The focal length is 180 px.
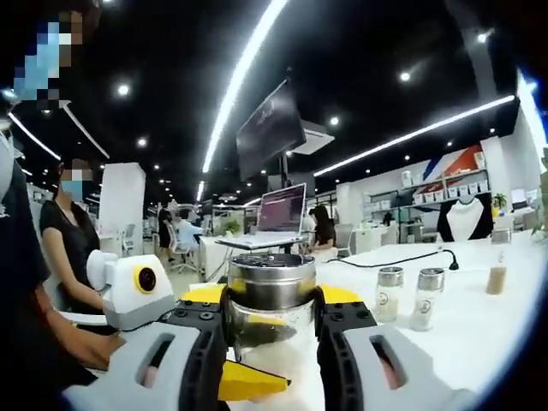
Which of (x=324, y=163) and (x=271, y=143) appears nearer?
(x=271, y=143)

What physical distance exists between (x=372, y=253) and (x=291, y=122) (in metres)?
0.746

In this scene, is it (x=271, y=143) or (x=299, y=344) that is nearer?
(x=299, y=344)

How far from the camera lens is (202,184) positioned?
18.841ft

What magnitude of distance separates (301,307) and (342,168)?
18.954ft

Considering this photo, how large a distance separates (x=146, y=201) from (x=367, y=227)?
6727 millimetres

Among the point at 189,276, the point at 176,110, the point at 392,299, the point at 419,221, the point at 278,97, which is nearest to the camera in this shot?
the point at 392,299

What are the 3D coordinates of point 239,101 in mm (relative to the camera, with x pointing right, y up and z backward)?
(-543, 1702, -2576)

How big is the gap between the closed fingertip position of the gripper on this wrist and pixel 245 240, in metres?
0.648

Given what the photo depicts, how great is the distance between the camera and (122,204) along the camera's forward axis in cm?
336.0

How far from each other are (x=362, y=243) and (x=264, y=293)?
3587 millimetres

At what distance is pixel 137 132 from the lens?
9.199ft

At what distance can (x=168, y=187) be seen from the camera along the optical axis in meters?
5.722

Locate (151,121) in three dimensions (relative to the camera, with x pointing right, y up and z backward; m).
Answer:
(-2.308, 1.615, -2.618)

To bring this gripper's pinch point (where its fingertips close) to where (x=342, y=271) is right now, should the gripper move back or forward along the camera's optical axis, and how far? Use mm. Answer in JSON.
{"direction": "forward", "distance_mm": 438}

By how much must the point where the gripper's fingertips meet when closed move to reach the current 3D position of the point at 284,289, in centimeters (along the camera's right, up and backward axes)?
(-0.6, 1.6, 4.9)

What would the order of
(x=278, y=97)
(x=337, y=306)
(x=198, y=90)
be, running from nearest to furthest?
(x=337, y=306) < (x=278, y=97) < (x=198, y=90)

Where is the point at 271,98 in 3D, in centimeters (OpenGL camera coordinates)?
(-0.8, 53.7, -79.1)

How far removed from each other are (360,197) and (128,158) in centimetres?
717.9

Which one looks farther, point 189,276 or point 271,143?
point 189,276

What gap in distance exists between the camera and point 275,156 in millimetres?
821

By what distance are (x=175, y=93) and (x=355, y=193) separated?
18.586 feet

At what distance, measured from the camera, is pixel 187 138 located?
11.178 ft

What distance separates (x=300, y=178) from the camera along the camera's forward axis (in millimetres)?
2148

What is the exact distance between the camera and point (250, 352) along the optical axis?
7.8 cm

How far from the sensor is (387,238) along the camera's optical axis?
3.313m

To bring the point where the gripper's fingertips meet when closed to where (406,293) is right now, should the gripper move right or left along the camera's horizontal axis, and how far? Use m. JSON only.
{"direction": "right", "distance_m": 0.283}
